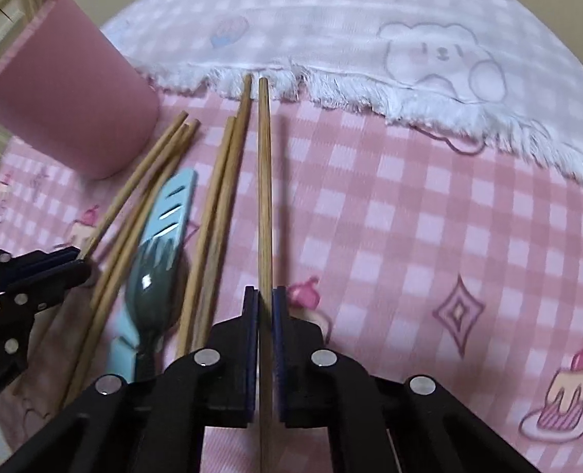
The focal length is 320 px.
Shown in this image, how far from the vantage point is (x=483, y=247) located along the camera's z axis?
128 millimetres

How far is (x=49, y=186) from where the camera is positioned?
0.643 feet

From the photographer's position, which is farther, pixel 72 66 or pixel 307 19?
pixel 307 19

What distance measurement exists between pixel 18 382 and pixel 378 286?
0.883 ft

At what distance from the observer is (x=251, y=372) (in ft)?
0.262

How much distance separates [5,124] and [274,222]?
0.155m

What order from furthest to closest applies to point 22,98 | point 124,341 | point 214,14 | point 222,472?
point 214,14 > point 124,341 > point 222,472 > point 22,98

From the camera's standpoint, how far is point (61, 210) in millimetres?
186

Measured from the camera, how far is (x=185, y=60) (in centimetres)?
19.0

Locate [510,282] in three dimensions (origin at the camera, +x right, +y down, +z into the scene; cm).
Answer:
(10.2, 2.3, 12.1)

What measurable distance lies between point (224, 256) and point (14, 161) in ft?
0.864

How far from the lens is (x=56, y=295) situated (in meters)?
0.133

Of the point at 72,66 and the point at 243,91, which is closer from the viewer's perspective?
the point at 72,66

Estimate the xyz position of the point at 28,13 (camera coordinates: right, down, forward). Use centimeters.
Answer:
(-13.5, -11.5, 8.9)

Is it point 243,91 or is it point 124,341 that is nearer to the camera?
point 124,341

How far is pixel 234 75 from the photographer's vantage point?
0.173 meters

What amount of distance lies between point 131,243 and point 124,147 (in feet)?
0.197

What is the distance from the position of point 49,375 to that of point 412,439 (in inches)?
8.76

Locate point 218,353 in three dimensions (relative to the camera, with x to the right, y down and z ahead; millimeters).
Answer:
(-19, 32, 81)

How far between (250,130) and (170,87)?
0.073 m

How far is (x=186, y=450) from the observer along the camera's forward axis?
49 millimetres

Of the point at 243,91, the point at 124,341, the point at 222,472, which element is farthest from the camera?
the point at 243,91

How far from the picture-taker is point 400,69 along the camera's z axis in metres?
0.154
